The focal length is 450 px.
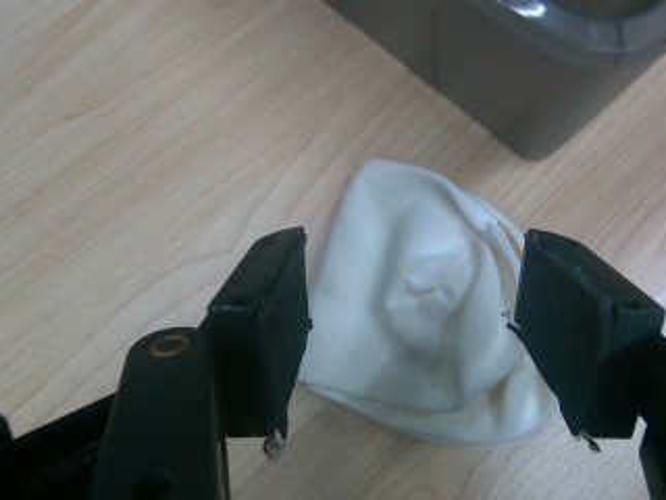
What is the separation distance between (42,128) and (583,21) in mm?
237

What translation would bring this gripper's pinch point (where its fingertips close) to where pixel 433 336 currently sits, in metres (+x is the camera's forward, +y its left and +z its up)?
(0.037, -0.014, -0.021)

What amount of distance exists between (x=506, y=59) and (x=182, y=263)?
147 millimetres

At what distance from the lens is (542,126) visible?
15.2cm

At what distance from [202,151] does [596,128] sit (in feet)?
0.558

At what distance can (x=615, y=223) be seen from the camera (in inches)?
6.50

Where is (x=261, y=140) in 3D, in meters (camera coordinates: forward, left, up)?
(0.205, 0.031, 0.049)

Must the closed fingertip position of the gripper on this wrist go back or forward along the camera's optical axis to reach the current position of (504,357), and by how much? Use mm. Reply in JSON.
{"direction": "forward", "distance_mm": 19}

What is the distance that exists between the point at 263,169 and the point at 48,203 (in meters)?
0.102

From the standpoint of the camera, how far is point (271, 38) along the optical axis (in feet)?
0.722

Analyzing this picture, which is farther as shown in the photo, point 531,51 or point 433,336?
point 433,336

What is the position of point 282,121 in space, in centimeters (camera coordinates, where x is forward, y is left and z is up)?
(20.6, 2.2, 5.8)

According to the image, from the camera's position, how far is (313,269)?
0.601ft

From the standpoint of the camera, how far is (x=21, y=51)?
0.247 m

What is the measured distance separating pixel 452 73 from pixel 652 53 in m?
0.081

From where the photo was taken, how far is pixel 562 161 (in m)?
0.176

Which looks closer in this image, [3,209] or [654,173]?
[654,173]

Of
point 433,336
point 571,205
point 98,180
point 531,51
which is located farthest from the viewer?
point 98,180

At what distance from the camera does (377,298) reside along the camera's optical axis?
0.158 metres

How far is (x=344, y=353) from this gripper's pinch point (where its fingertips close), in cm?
5.7

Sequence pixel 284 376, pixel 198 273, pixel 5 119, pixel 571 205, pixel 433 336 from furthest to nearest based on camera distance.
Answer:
pixel 5 119 → pixel 198 273 → pixel 571 205 → pixel 433 336 → pixel 284 376

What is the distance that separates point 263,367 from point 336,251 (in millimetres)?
98

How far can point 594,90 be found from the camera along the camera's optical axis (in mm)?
126

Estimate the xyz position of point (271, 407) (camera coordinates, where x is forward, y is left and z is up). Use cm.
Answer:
(7.7, 1.0, -2.6)

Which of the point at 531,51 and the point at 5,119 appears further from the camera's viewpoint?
the point at 5,119

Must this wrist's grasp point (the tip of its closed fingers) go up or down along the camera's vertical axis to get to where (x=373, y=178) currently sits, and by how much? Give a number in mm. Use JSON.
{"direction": "up", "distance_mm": 35}

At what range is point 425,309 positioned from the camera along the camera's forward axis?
15.1 centimetres
